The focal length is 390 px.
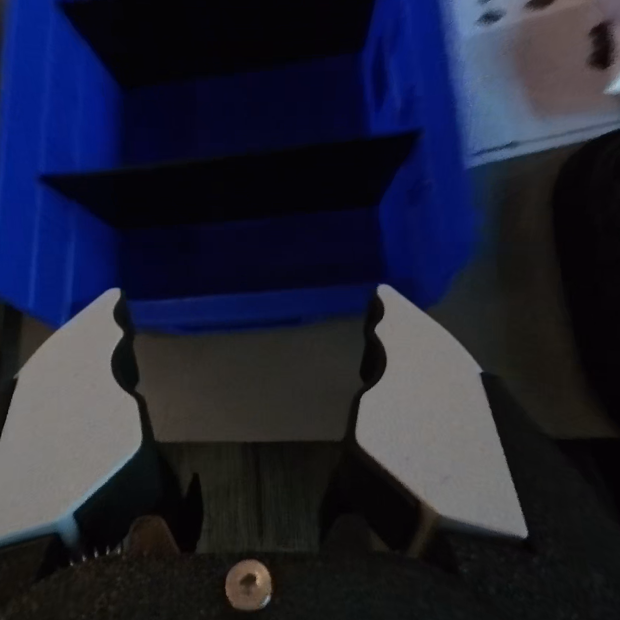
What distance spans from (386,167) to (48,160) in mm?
191

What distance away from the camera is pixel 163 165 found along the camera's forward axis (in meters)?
0.19

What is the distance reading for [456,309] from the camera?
25.7cm

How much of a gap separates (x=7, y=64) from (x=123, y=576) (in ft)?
0.82

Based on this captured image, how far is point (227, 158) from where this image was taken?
0.19 metres

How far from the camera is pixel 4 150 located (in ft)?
0.57

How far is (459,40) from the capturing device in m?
0.29

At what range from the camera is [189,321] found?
0.21 metres

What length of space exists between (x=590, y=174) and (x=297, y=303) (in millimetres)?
184

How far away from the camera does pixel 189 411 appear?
25.2cm

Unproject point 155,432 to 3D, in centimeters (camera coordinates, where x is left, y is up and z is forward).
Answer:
(10.5, -8.3, 25.0)

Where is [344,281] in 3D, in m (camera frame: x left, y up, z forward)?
(-0.019, 0.018, 0.262)

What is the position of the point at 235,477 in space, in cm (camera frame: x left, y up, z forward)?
(17.7, -38.6, 88.2)

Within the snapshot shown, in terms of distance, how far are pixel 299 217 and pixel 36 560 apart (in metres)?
0.24

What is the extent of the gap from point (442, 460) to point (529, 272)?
0.717 feet

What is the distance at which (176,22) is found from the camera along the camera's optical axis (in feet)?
0.79

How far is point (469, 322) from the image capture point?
0.26m
